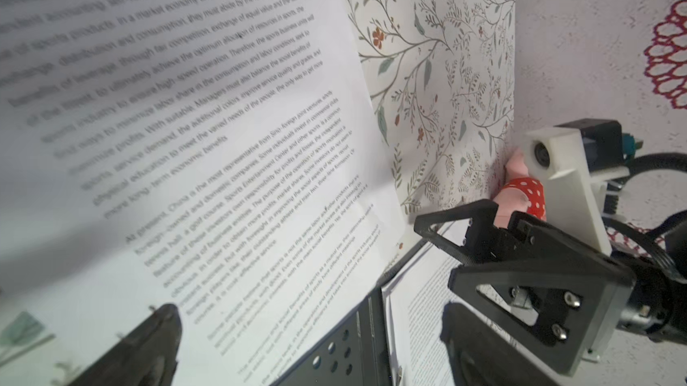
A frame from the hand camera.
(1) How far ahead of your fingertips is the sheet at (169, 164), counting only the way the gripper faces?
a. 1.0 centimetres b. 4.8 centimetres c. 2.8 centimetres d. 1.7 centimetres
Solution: b
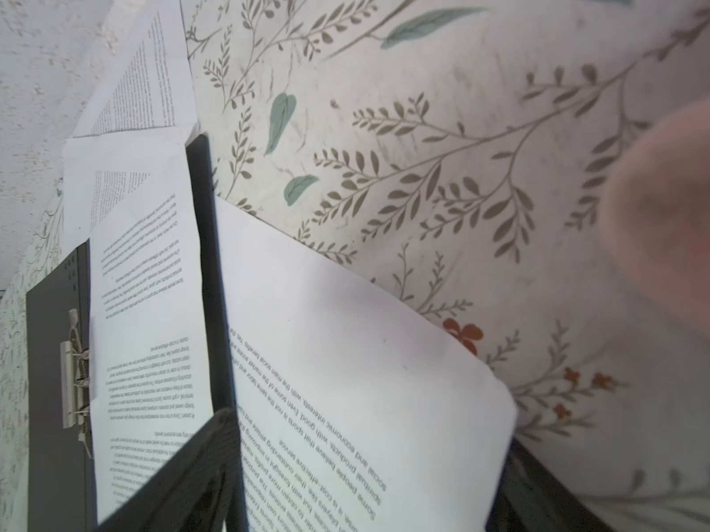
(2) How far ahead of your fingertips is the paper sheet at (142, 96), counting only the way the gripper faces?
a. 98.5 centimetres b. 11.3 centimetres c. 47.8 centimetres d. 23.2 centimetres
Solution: d
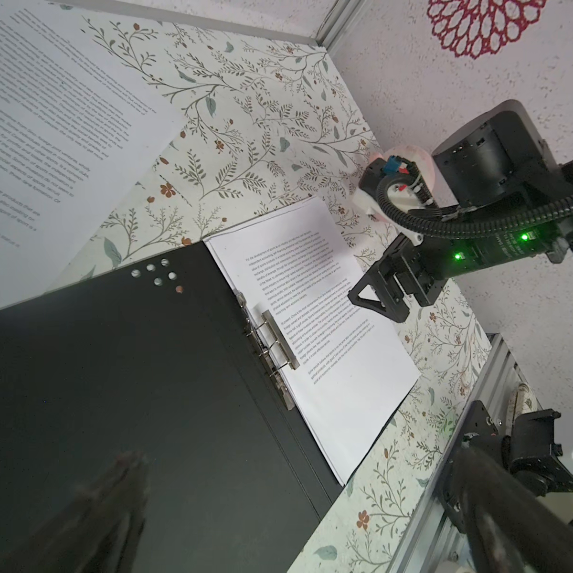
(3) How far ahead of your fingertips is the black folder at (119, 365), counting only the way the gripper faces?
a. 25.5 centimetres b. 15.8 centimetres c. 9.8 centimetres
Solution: b
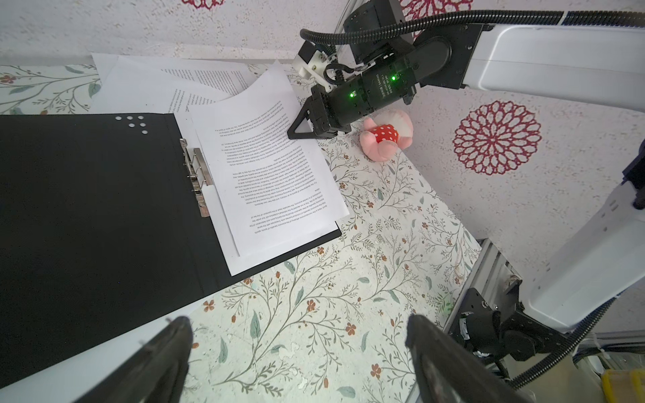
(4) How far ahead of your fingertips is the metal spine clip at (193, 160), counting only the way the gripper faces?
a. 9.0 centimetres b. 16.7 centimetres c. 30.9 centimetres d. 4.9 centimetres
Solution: c
